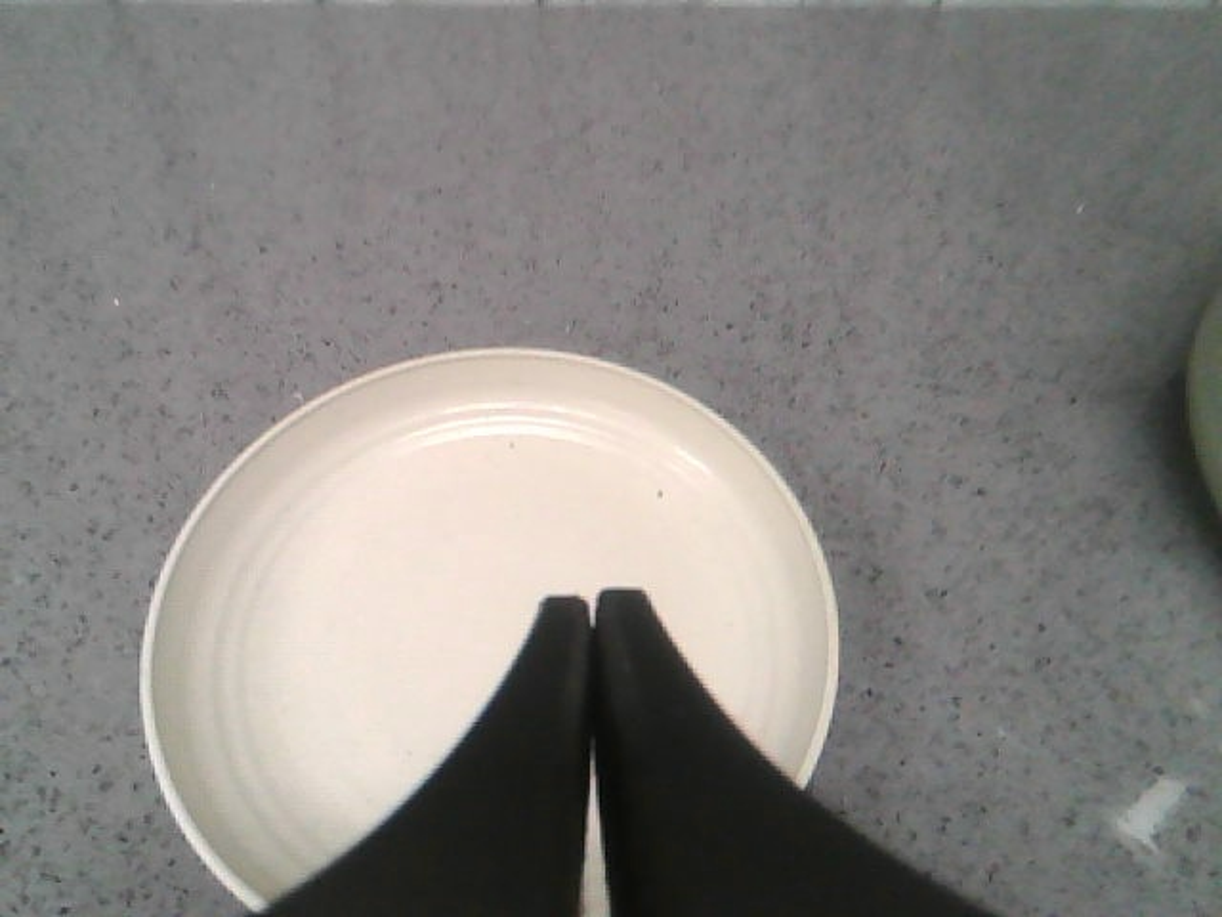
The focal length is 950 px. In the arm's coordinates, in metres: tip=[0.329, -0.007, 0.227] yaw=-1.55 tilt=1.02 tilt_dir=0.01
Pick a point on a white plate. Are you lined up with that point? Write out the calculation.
White plate: at (354, 583)
Going straight down, the gripper lands at: (564, 908)
Error right in the image ~ -0.069 m
Error up in the image ~ 0.093 m
Image right, in the arm's axes = (cos(yaw), sin(yaw)) = (cos(-1.55), sin(-1.55)) = (0.021, -1.000)
Image up, in the arm's axes = (-sin(yaw), cos(yaw)) = (1.000, 0.021)
Move = error right * image right + error up * image up = -0.069 * (0.021, -1.000) + 0.093 * (1.000, 0.021) = (0.092, 0.071) m
Goal = tip + move = (0.329, -0.007) + (0.092, 0.071) = (0.421, 0.064) m
Length of the move = sqrt(0.092**2 + 0.071**2) = 0.116 m
Lined up (within 0.02 m)? 0.116 >= 0.02, so no
